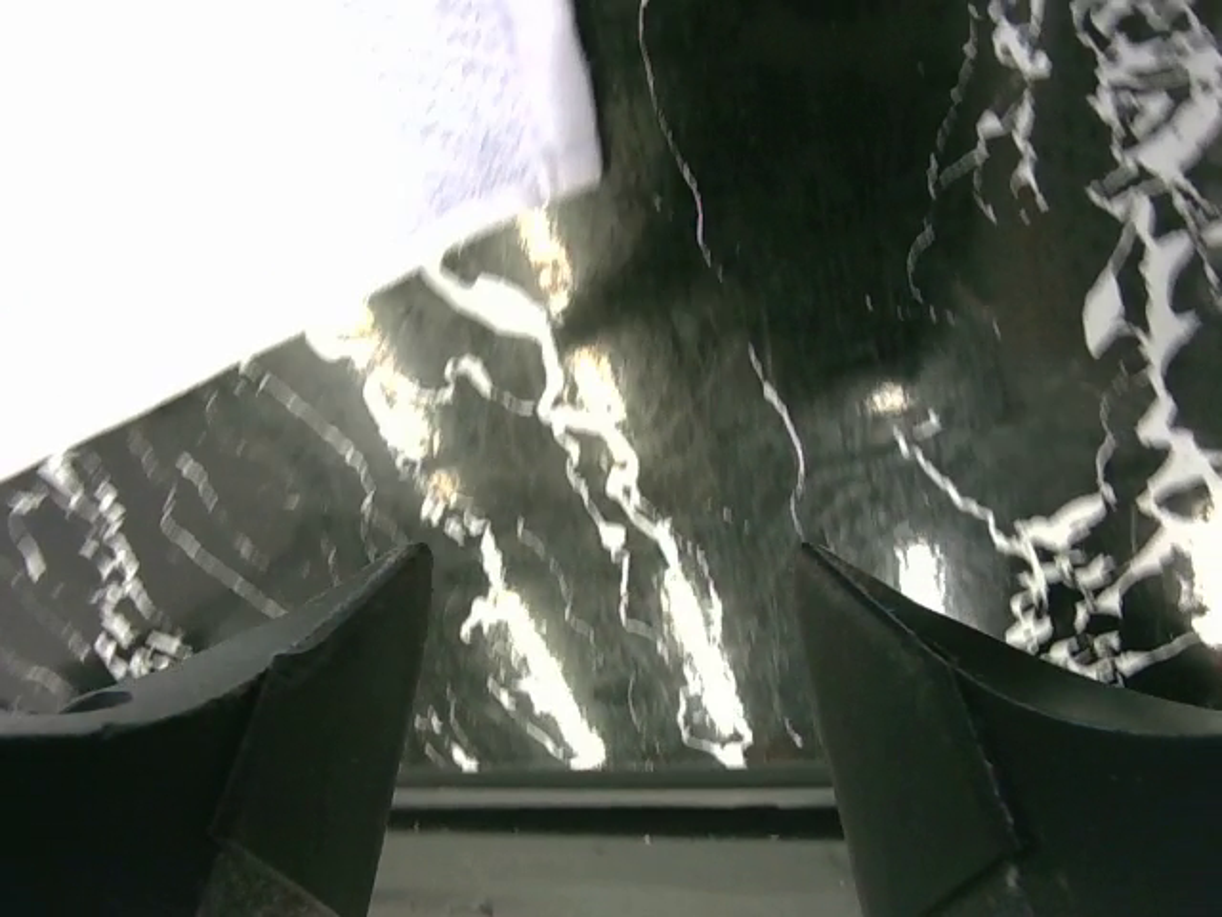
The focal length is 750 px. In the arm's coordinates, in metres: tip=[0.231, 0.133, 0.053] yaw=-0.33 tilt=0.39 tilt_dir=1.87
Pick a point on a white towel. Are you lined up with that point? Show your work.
White towel: at (226, 167)
Where the gripper would land: (655, 445)
Error right in the image ≈ -0.099 m
Error up in the image ≈ 0.064 m
Image right, in the arm's axes = (cos(yaw), sin(yaw)) = (cos(-0.33), sin(-0.33)) = (0.946, -0.324)
Image up, in the arm's axes = (-sin(yaw), cos(yaw)) = (0.324, 0.946)
Move = error right × image right + error up × image up = -0.099 × (0.946, -0.324) + 0.064 × (0.324, 0.946) = (-0.073, 0.093) m
New position = tip + move = (0.231, 0.133) + (-0.073, 0.093) = (0.158, 0.226) m
Length of the move = √((-0.073)² + 0.093²) = 0.118 m
Lined up (within 0.02 m)? 0.118 ≥ 0.02, so no
